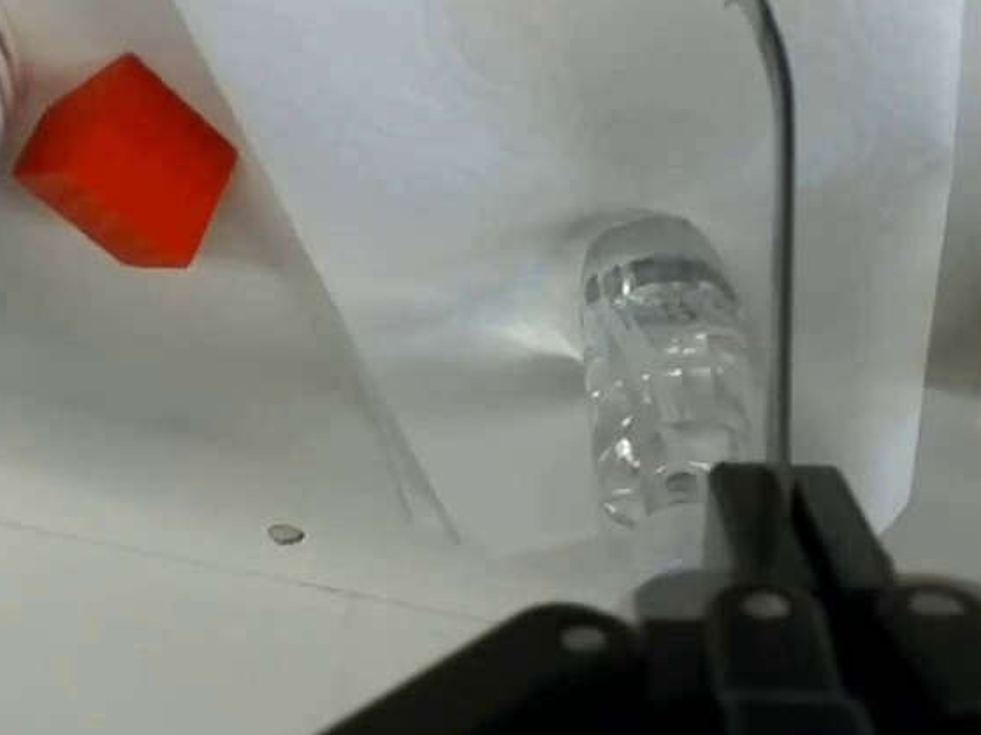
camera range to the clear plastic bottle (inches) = 14.4
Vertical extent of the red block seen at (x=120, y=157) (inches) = 1.5
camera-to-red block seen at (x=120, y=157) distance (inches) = 12.7
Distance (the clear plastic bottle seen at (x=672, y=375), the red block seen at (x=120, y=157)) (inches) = 6.2
